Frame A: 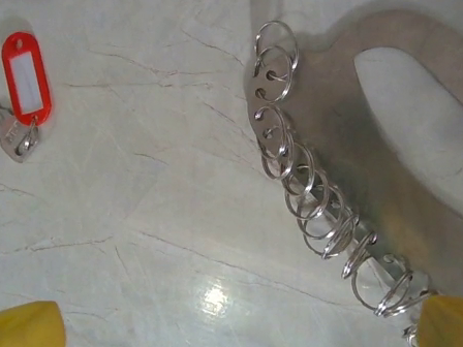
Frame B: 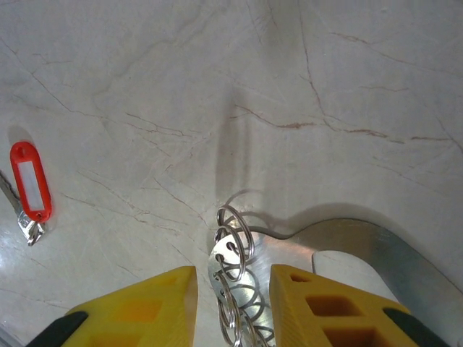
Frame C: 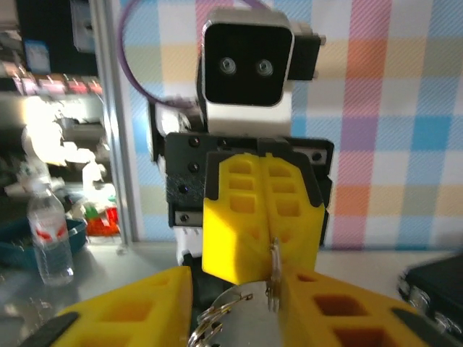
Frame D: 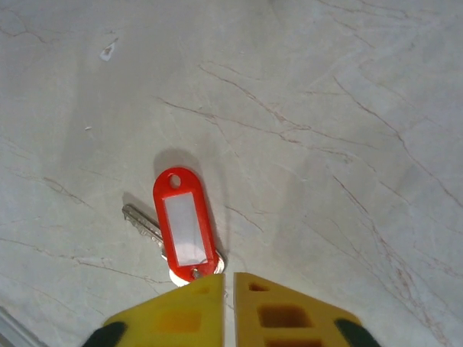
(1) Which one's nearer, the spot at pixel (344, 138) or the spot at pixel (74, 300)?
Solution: That would be the spot at pixel (344, 138).
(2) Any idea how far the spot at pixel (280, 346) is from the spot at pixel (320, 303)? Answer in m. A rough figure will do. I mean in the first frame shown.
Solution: The distance is about 0.03 metres.
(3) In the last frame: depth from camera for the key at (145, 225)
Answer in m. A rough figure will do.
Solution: About 0.13 metres.
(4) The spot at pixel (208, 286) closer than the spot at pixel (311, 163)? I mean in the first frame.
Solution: No
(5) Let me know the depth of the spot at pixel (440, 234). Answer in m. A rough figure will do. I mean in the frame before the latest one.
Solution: About 0.76 metres.
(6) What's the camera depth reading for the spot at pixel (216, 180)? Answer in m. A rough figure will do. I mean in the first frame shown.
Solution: 0.19 metres or so.
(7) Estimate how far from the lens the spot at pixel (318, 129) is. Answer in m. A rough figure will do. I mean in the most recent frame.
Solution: Around 0.11 metres.
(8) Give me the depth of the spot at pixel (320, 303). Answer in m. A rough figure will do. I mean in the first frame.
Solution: Maybe 0.18 metres.
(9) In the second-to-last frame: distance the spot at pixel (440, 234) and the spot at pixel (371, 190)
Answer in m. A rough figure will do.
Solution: Estimated: 0.24 metres.
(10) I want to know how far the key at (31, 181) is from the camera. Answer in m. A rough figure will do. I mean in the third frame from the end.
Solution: About 0.17 metres from the camera.
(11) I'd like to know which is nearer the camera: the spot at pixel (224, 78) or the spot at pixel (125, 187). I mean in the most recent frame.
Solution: I'd say the spot at pixel (224, 78).
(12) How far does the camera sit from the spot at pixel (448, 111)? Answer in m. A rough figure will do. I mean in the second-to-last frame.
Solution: The depth is 0.68 metres.
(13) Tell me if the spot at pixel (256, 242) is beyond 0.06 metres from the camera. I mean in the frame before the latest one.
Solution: Yes
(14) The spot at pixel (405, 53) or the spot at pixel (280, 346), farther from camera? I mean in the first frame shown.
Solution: I think the spot at pixel (280, 346).
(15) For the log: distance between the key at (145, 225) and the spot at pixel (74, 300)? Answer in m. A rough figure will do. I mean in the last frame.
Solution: It comes to 0.07 metres.
